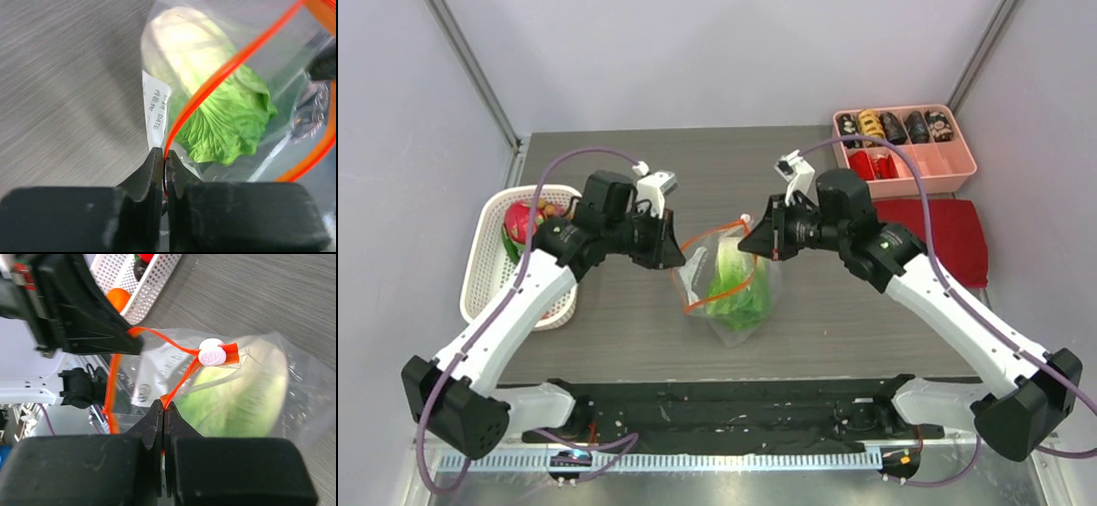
The estimated depth of the surface at (98, 171) from the camera is 0.338 meters.
In camera coordinates, the surface at (267, 54) has a depth of 0.488 meters.
The z-distance from the camera to the surface at (9, 46) is 0.273 meters.
The 3D distance between the surface at (78, 71) and the surface at (267, 54) comes to 0.424 meters.
Looking through the camera, the surface at (322, 195) is about 0.647 meters away.
The 3D distance between the surface at (9, 46) and the surface at (98, 171) comes to 0.215 meters.
The straight-line distance between the surface at (141, 18) and the surface at (322, 195) is 0.733 meters.
